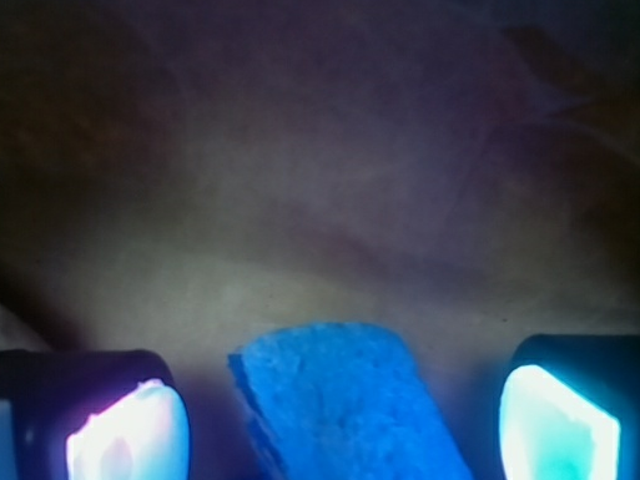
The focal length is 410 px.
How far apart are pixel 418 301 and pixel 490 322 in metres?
0.015

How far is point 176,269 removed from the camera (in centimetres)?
8.7

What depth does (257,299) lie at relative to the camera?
0.278ft

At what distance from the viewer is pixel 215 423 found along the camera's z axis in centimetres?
8.0

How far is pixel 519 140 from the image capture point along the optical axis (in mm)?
81

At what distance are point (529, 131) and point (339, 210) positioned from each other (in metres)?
0.042

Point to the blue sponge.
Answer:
(348, 422)

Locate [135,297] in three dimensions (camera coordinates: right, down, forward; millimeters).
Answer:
(-39, 12, 86)

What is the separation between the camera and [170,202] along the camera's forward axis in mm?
88

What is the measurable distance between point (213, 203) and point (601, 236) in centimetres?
8.0

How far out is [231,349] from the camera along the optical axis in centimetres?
8.3

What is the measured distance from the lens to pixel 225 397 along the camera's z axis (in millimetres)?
81

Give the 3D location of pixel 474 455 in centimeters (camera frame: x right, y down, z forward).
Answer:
(3.0, 4.2, 7.8)

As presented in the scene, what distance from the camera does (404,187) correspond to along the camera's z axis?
8.2 cm
